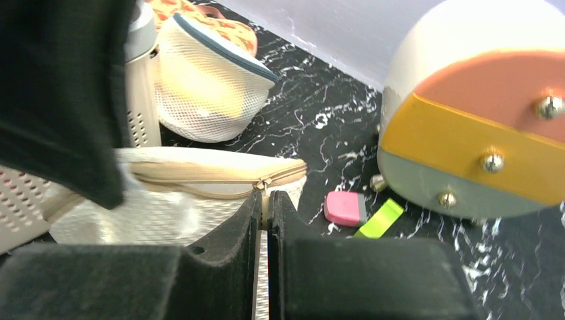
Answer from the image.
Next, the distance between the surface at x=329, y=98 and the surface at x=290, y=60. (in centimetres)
13.7 cm.
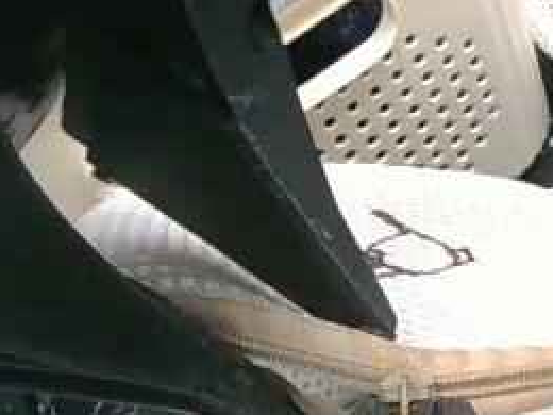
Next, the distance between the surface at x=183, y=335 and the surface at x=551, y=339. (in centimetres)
6.9 cm.
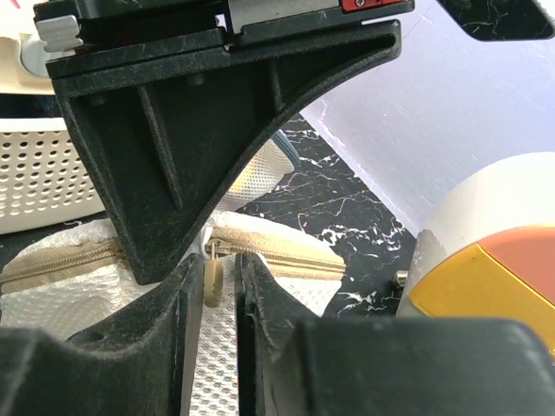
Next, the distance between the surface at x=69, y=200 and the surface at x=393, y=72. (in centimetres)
53.3 cm.
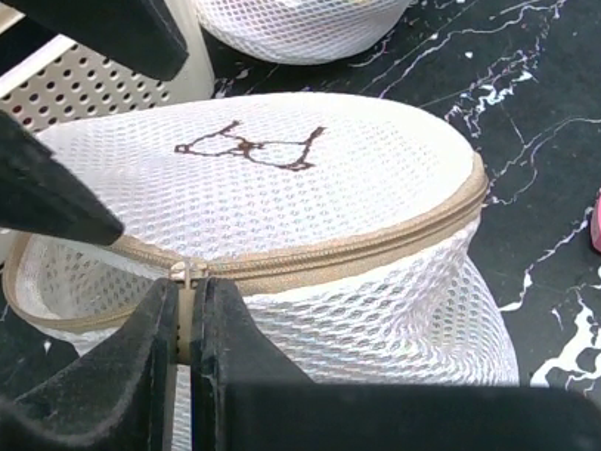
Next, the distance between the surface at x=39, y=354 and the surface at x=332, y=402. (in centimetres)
36.8 cm.
